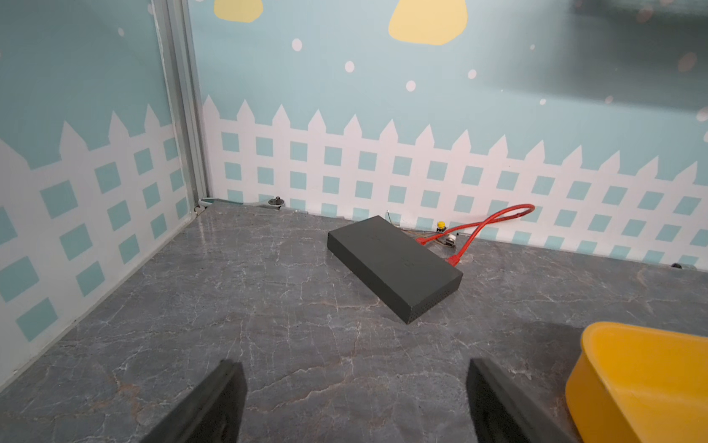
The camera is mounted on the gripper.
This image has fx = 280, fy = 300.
How far away from the viewer does pixel column 640, row 114 sit? Reply in plain English.
The photo places pixel column 640, row 114 at a depth of 42.6 cm.
How far is pixel column 60, row 436 away from pixel column 255, row 124? Reply in plain English.
Pixel column 255, row 124 lies at a distance from pixel column 60, row 436 of about 39.5 cm.
Ranking pixel column 60, row 436 and pixel column 233, row 440 by distance from the camera, which comes out farther? Reply in plain English.
From the camera's viewpoint, the farther of pixel column 60, row 436 and pixel column 233, row 440 is pixel column 60, row 436.
how far away is pixel column 640, row 114 from pixel column 103, row 103
Reply in plain English.
A string stretched from pixel column 103, row 103 to pixel column 640, row 114 would measure 72.4 cm.
I'm checking: pixel column 677, row 316 further than 18 cm from the camera?
yep
Estimate the camera's range to pixel column 255, row 124. Reply in plain English.
Pixel column 255, row 124 is at a depth of 46.1 cm.
Estimate the distance from the camera to pixel column 103, row 103. Reply in plain English.
From the viewpoint of this photo, pixel column 103, row 103 is 31.4 cm away.
